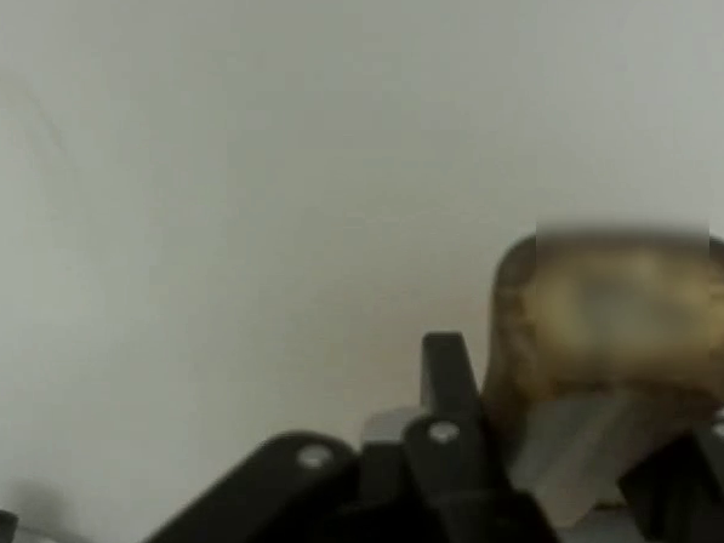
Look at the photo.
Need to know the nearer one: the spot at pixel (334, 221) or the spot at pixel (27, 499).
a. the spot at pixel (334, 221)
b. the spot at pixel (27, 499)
a
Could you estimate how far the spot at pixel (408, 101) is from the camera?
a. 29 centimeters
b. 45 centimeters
a
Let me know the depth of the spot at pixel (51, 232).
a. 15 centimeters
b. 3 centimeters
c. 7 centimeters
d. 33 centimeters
d
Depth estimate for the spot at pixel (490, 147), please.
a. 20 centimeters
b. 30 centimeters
b
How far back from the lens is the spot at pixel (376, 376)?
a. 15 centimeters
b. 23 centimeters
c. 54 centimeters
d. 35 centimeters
d
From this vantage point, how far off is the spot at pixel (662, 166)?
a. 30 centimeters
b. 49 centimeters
a
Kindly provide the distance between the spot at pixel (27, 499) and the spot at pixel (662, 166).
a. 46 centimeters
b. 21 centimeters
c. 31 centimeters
c
